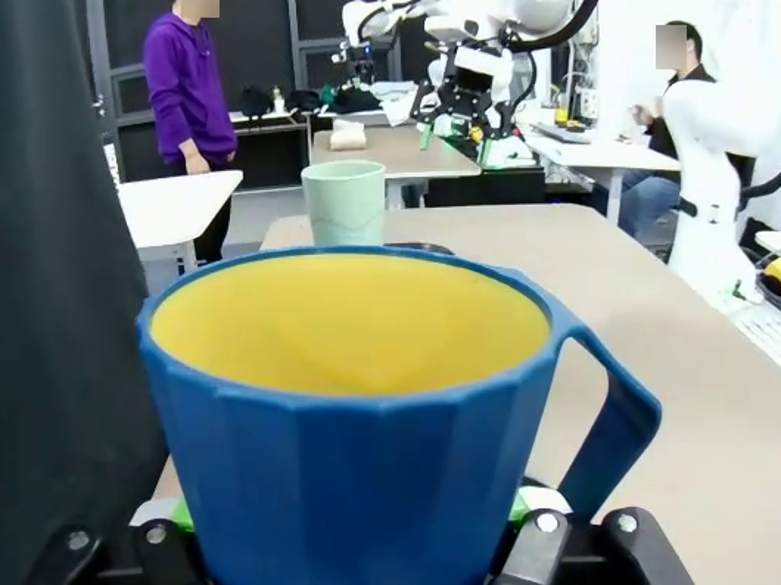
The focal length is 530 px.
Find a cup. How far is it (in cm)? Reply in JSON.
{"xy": [344, 192], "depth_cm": 51.3}
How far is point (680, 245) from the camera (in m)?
0.811
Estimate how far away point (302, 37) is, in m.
4.300
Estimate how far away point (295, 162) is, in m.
4.428
